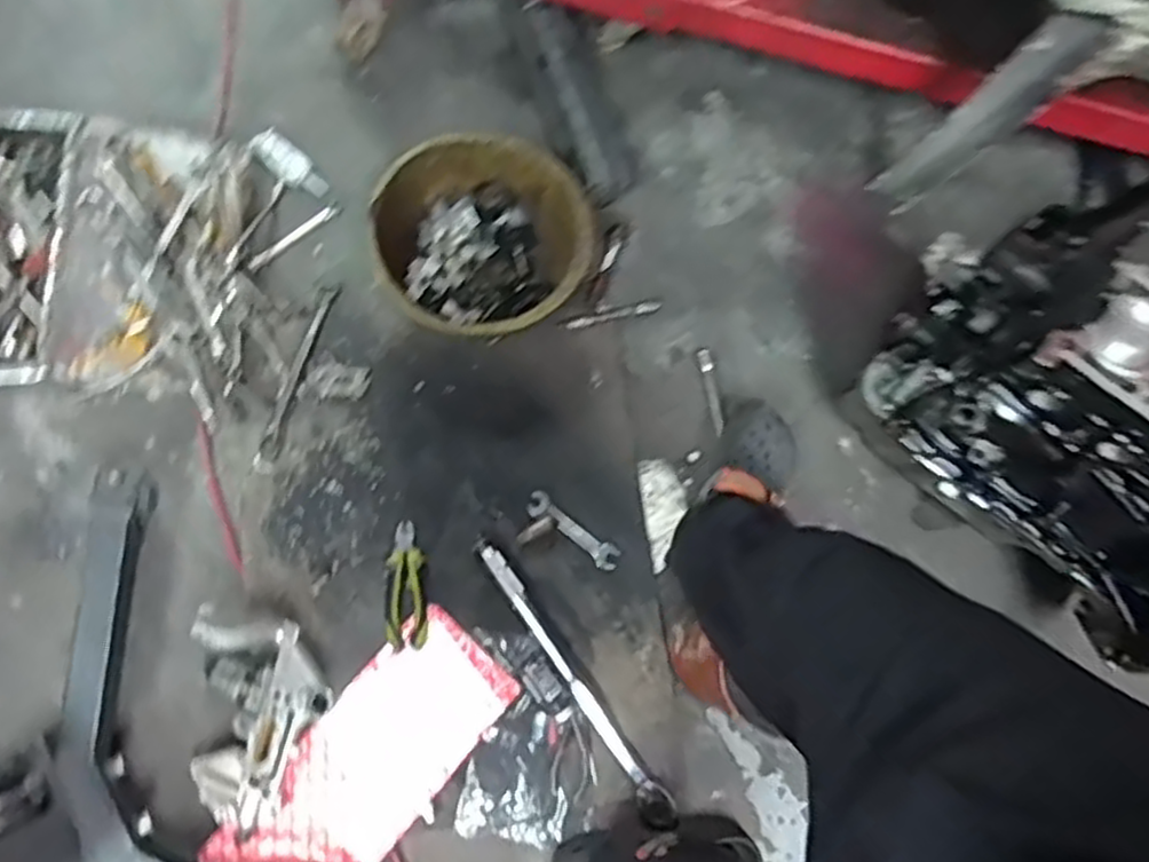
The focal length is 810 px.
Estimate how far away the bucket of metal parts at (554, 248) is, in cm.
123.0
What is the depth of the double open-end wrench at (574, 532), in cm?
120.8
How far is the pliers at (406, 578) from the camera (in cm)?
117.3
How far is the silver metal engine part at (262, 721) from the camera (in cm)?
108.4
